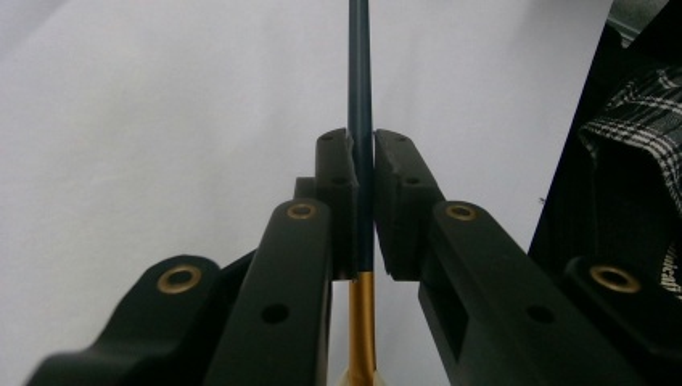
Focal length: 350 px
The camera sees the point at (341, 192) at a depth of 8.7 cm.
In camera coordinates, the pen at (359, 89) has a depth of 12.0 cm.
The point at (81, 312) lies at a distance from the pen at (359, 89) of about 14.8 cm.
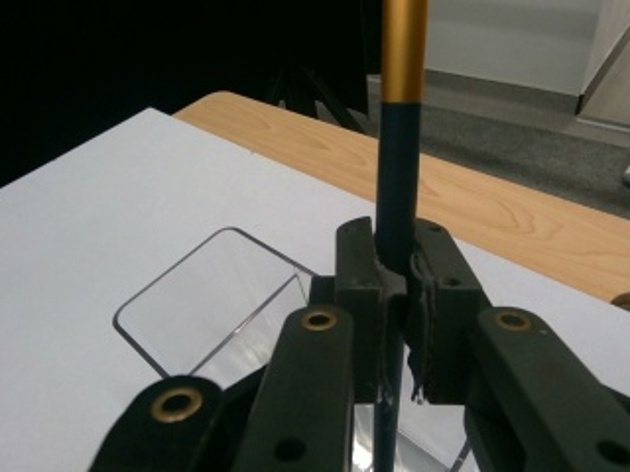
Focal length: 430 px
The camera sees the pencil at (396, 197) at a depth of 8.5 cm.
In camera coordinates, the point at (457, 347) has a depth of 7.4 cm.
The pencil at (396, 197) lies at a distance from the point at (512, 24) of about 172.6 cm.
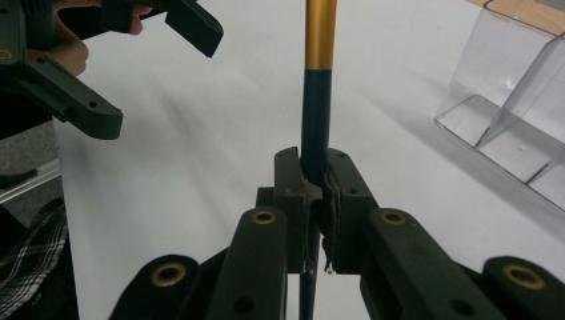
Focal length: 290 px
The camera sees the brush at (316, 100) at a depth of 8.2 cm.
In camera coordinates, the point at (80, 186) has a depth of 25.7 cm.
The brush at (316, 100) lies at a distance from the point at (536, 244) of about 20.2 cm.
